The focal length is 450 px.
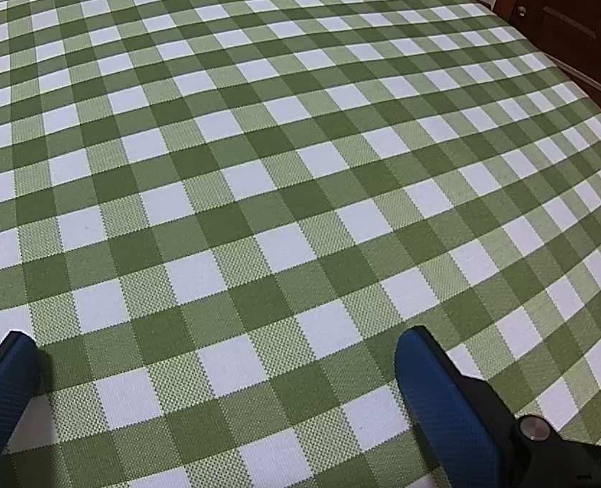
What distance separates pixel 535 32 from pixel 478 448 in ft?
5.261

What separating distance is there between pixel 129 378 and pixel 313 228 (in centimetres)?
7.1

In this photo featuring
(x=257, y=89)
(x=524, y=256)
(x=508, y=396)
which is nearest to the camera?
(x=508, y=396)

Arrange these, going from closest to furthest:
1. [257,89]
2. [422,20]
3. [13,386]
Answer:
[13,386], [257,89], [422,20]

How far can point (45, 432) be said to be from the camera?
9.3cm

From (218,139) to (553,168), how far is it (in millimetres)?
150

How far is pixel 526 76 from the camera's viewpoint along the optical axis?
21.7cm

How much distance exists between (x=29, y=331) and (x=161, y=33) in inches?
6.08

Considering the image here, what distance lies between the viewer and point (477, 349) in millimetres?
126

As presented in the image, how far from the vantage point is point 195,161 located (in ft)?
0.487

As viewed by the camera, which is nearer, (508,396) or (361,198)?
(508,396)

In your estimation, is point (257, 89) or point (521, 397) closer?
point (521, 397)

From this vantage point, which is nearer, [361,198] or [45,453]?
[45,453]

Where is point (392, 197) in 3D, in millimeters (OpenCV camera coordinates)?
(32, -16, 152)

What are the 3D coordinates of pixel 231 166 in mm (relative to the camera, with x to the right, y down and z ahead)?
(-23, -27, 149)

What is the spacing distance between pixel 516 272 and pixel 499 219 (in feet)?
0.072

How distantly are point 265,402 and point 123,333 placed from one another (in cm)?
4.3

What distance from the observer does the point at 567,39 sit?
1214mm

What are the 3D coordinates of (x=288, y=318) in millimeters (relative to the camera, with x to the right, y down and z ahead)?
(-3, 21, 123)

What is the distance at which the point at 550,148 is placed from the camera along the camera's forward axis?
0.608 feet

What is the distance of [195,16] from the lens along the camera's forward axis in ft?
0.661

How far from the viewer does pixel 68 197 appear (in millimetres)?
133

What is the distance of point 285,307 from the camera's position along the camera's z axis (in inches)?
4.89
